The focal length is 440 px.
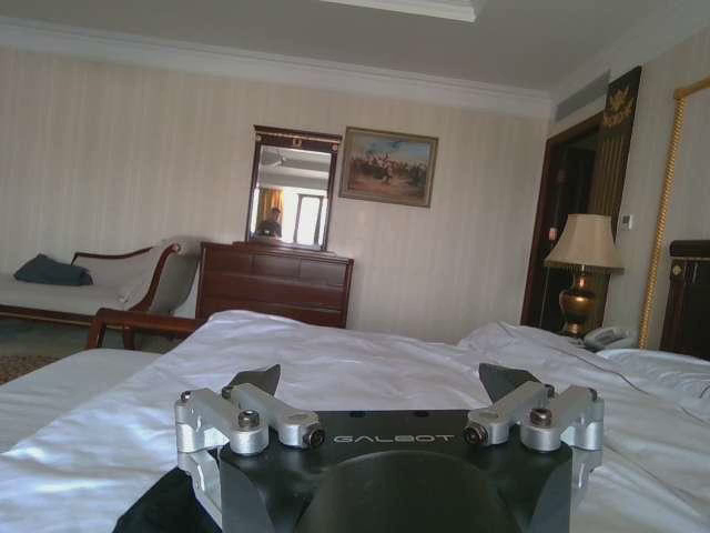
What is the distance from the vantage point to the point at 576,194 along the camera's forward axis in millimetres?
3536

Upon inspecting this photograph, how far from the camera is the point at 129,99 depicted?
3.600 meters

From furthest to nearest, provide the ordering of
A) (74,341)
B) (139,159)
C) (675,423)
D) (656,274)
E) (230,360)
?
(139,159)
(74,341)
(656,274)
(230,360)
(675,423)

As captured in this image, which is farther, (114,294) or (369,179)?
(369,179)

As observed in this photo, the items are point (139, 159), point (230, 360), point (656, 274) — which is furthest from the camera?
point (139, 159)

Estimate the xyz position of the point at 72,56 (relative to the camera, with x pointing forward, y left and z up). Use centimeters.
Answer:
(355.8, 232.1, 177.7)

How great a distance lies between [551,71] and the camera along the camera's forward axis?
3316 millimetres

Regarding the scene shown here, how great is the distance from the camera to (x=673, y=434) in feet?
2.739

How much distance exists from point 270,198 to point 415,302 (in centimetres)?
151.7

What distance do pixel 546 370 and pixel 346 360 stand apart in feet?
1.902

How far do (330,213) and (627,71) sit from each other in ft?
7.460

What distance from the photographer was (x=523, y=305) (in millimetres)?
3797

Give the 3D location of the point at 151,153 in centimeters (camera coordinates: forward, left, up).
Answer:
(363.6, 170.9, 99.6)

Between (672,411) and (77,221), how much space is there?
4.121m

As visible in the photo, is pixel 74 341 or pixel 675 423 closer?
pixel 675 423

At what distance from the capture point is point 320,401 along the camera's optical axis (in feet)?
3.203

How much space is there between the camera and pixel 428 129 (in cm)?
370.6

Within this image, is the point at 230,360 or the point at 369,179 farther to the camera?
the point at 369,179

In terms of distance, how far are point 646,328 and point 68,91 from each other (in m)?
4.459

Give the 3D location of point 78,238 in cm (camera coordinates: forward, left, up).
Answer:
(365.1, 233.2, 29.5)

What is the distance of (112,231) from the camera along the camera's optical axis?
3.662 m

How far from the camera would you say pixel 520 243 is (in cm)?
379.3

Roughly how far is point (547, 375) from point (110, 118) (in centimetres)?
383.6
